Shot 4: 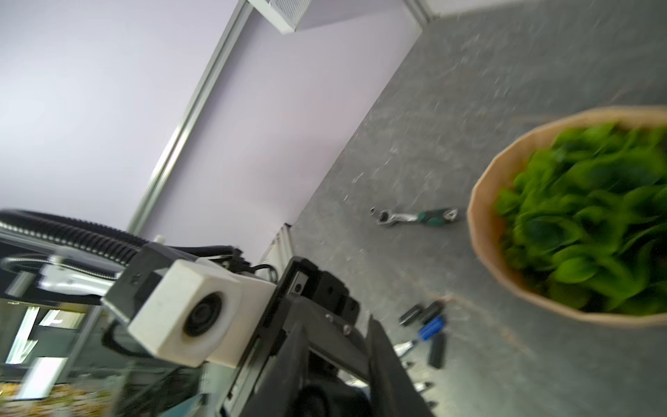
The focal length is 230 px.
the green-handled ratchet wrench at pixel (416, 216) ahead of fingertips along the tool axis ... 283 mm
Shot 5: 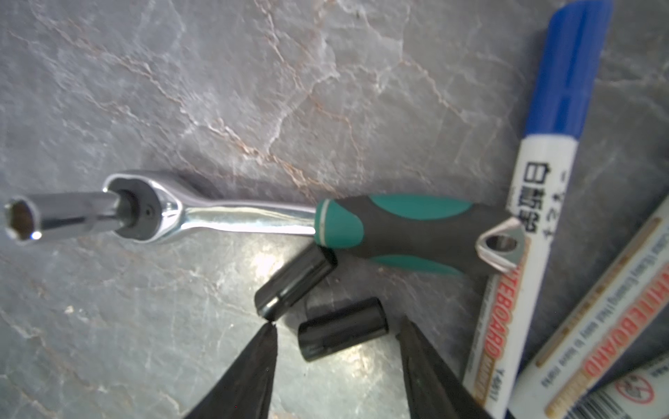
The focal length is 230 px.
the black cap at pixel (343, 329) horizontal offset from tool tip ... Right by 3 mm
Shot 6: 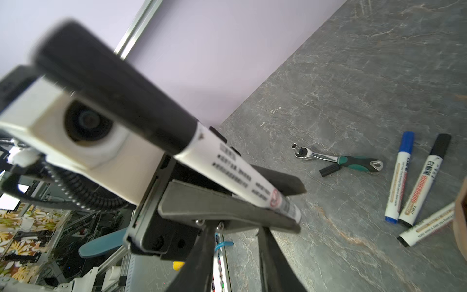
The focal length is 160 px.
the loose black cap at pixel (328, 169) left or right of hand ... Right
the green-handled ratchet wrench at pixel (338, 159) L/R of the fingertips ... Right
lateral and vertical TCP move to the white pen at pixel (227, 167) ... Left by 2 mm, up by 54 mm
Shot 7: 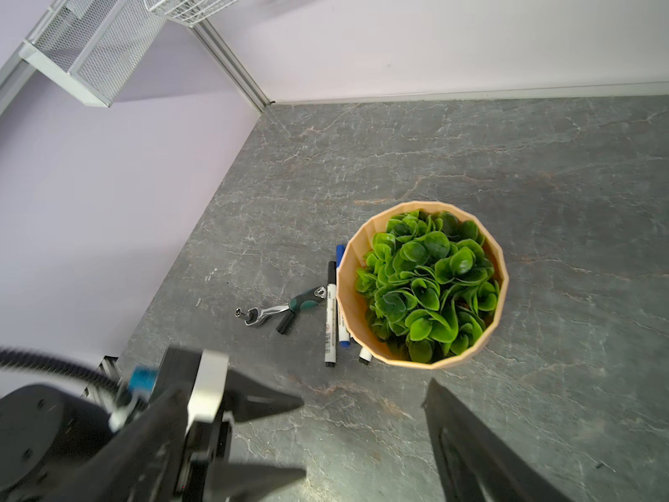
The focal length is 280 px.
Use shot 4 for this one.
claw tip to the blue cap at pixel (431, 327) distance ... 264 mm
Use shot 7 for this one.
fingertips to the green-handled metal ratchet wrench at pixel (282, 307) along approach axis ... 291 mm
